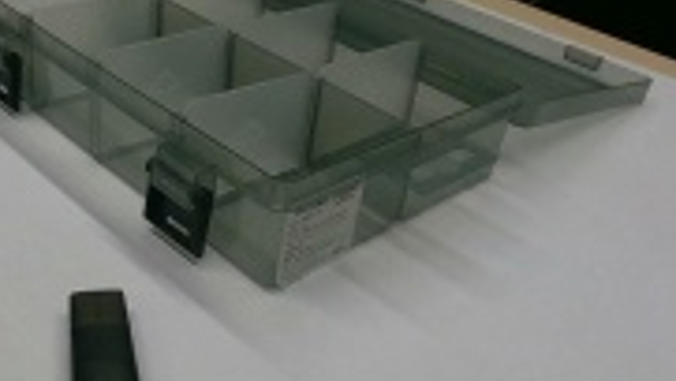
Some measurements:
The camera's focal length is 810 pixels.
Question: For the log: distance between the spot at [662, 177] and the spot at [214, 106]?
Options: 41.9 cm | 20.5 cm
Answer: 20.5 cm

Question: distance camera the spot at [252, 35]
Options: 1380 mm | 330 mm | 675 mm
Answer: 330 mm

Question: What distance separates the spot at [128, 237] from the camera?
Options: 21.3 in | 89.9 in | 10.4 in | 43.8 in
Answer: 10.4 in

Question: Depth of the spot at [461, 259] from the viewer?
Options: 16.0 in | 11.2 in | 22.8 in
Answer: 11.2 in

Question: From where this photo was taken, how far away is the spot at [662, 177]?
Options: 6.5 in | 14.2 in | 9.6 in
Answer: 14.2 in

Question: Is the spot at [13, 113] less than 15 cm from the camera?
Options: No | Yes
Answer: No

